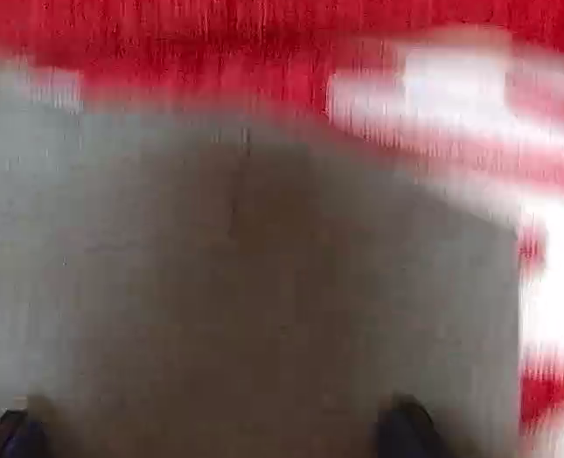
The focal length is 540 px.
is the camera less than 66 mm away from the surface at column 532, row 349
No.

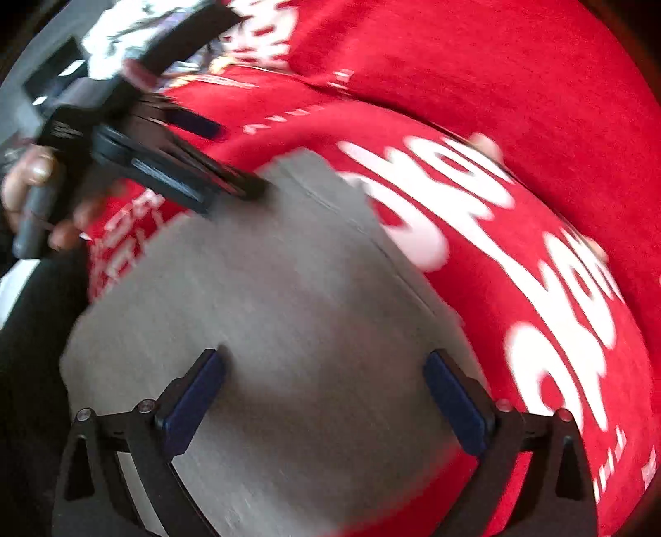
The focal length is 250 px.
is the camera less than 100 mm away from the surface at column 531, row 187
No.

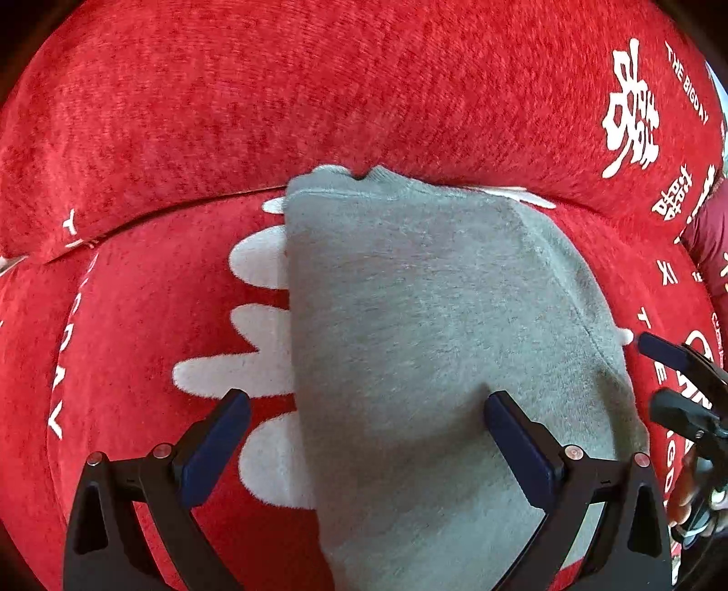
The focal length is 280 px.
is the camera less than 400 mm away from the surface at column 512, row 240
Yes.

